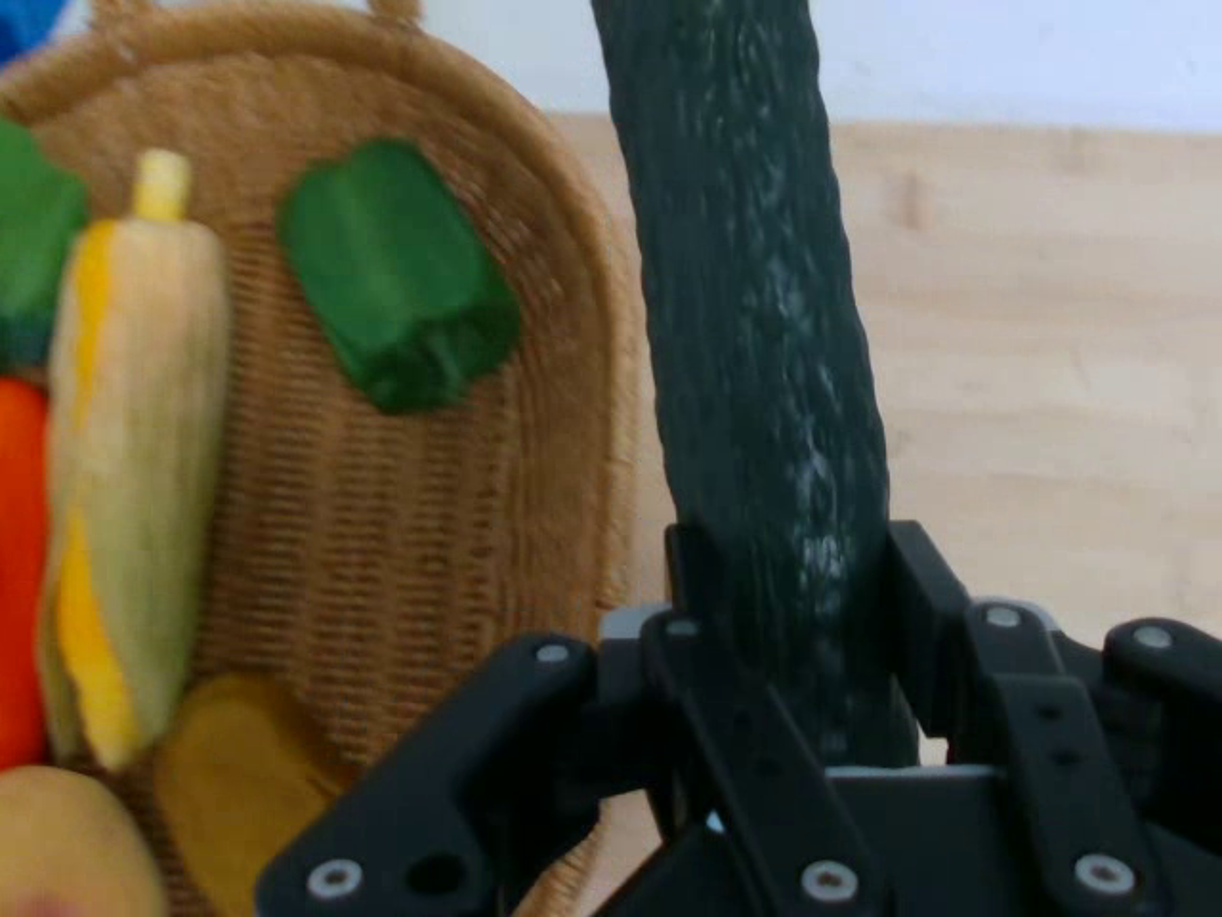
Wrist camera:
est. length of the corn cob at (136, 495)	21 centimetres
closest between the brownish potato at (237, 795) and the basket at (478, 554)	The brownish potato
